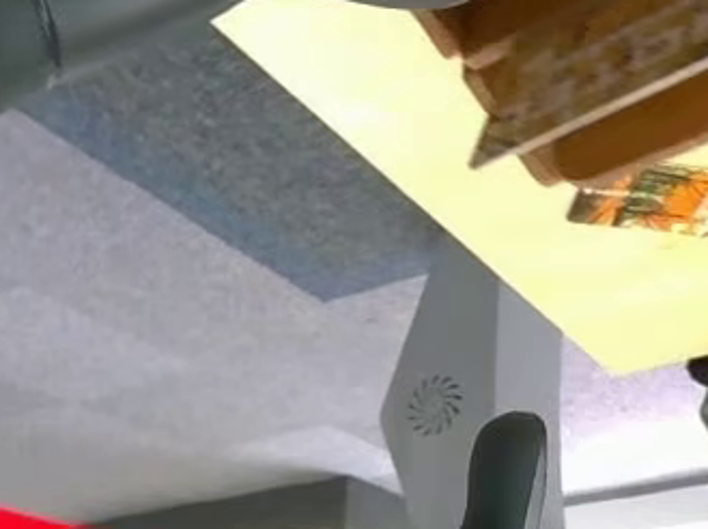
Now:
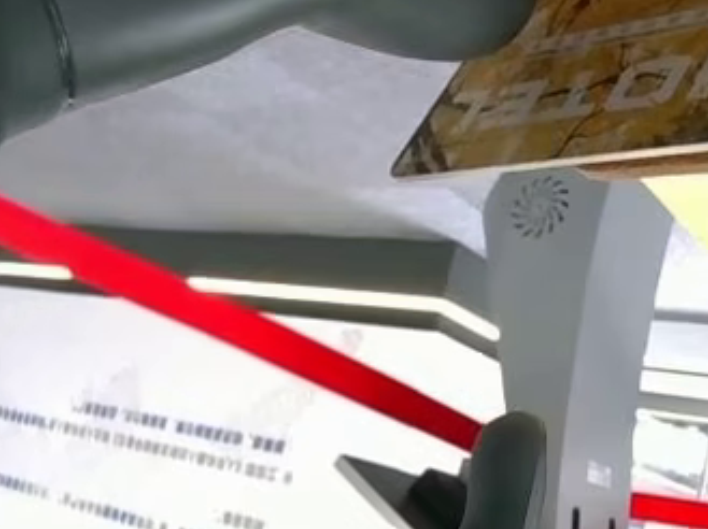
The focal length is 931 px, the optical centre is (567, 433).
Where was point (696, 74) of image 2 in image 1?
[690, 31]
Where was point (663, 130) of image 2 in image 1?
[685, 60]
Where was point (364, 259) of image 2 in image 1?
[259, 510]
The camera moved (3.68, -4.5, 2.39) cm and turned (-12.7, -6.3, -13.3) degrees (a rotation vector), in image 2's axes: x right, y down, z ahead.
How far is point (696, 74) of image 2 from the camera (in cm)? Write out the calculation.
Same point in image 1: (690, 31)
Lens distortion: small
With the camera's turn undone = (690, 31) rotated by (12.7, 6.3, 13.3) degrees = (951, -198)
Parallax in y = -198 − 74 = -272 px
Pixels from centre = -198 − 433 = -631 px
Depth = (focal length × move down − pixels from centre × move ahead) / parallax = (931 × (-4.5) − (-631) × 2.39) / (-272) = (-4189.5 − (-1508.09)) / (-272) = -2681.41 / (-272) = 9.9 cm
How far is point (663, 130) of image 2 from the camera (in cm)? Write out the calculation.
Same point in image 1: (685, 60)
Lens distortion: small
With the camera's turn undone = (685, 60) rotated by (12.7, 6.3, 13.3) degrees = (935, -162)
Parallax in y = -162 − 130 = -292 px
Pixels from centre = -162 − 433 = -595 px
Depth = (focal length × move down − pixels from centre × move ahead) / parallax = (931 × (-4.5) − (-595) × 2.39) / (-292) = (-4189.5 − (-1422.05)) / (-292) = -2767.45 / (-292) = 9.5 cm
